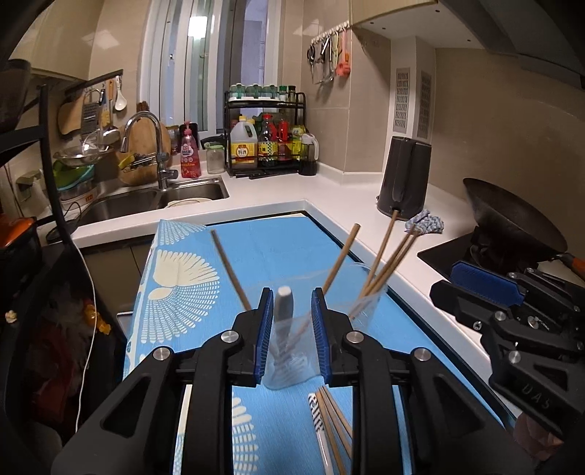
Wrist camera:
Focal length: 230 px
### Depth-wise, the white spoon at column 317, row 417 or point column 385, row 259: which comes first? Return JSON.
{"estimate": "white spoon at column 317, row 417"}

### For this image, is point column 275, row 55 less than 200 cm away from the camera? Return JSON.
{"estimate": true}

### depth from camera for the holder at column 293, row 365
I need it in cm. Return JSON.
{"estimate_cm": 23.9}

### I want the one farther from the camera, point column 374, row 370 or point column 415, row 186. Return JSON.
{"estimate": "point column 415, row 186"}

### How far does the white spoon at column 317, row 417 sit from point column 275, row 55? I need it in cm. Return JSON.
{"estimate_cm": 146.3}

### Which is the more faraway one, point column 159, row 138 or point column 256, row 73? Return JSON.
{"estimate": "point column 256, row 73"}

